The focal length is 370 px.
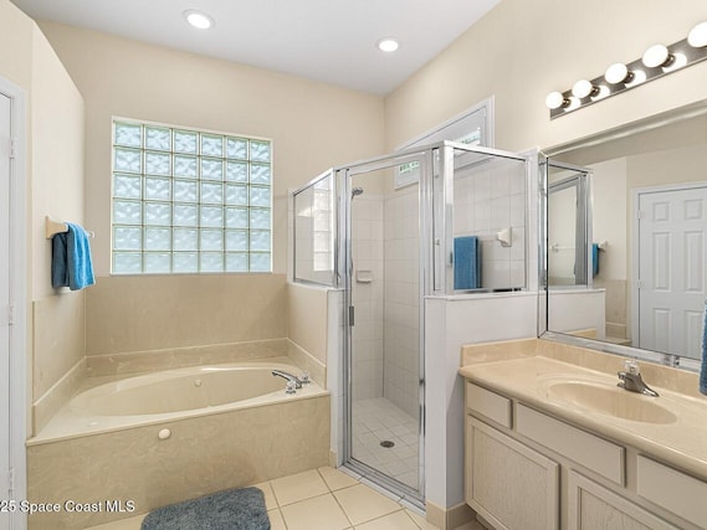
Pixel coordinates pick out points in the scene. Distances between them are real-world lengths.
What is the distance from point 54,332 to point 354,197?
1870 mm

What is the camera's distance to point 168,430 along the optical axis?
2.01 metres

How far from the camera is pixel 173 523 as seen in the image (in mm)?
1848

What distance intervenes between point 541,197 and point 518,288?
1.71 feet

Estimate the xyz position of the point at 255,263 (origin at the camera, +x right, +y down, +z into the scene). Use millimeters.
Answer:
(-836, -10, 3177)

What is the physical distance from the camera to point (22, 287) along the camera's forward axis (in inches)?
70.3

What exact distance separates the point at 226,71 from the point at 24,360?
96.2 inches

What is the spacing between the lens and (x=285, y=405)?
227 cm

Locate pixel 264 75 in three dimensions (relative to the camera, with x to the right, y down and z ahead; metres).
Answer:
(-0.76, -1.62, 3.15)

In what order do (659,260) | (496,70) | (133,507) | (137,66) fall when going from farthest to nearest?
1. (137,66)
2. (496,70)
3. (133,507)
4. (659,260)

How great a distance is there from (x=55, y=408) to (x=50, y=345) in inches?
14.5

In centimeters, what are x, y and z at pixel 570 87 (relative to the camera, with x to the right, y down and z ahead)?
(112, -91, 184)

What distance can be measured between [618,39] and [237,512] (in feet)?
9.66

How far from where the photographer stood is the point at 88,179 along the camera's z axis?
268 centimetres

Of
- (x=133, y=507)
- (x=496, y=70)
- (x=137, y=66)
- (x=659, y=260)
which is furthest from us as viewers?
(x=137, y=66)

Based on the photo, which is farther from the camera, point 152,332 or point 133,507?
point 152,332

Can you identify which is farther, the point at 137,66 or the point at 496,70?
the point at 137,66

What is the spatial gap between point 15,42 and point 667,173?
293cm

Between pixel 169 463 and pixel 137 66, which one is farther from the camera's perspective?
pixel 137 66

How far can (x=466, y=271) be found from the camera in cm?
190

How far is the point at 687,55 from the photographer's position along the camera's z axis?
1.38 m

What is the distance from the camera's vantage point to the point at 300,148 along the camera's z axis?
328 cm

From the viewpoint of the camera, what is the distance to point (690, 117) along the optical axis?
1.39 metres
